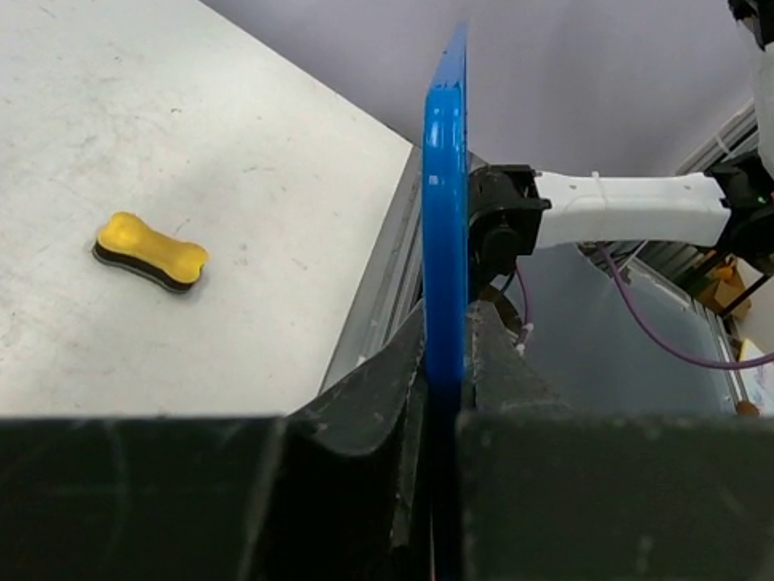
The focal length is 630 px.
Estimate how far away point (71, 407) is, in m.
0.37
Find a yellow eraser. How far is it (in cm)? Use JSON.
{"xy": [130, 245], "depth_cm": 44.5}
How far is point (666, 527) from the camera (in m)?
0.03
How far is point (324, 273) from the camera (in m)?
0.57
